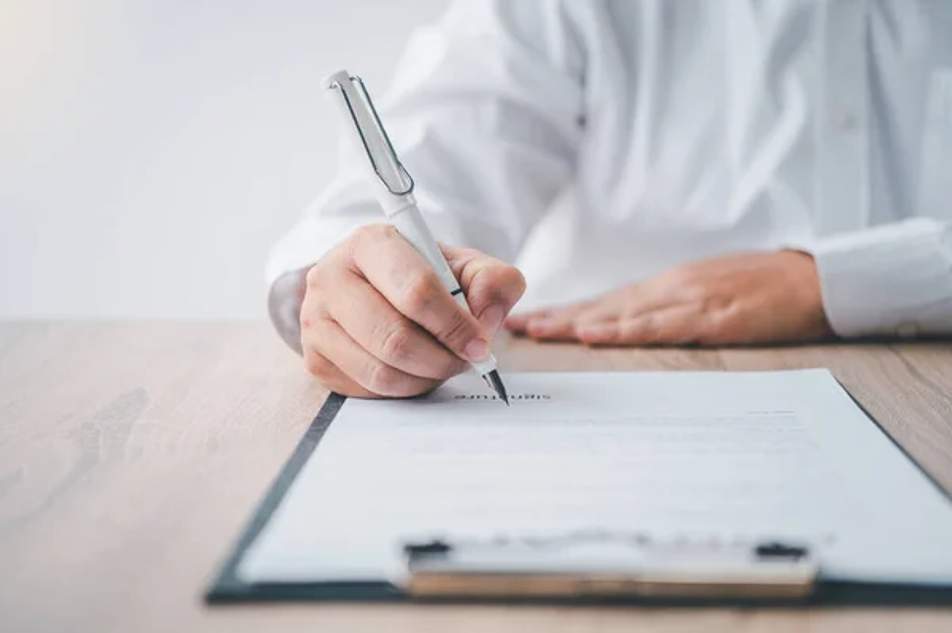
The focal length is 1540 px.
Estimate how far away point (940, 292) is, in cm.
74.5
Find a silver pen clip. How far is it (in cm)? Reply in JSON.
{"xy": [383, 132], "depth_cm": 61.0}
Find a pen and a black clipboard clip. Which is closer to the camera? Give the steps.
Pen: pixel (395, 191), depth ≈ 61.6 cm
Black clipboard clip: pixel (611, 568), depth ≈ 46.8 cm
Compare the depths: 46.8 < 61.6
Closer to the camera: black clipboard clip
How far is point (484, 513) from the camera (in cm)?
50.4
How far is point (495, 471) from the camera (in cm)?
53.6
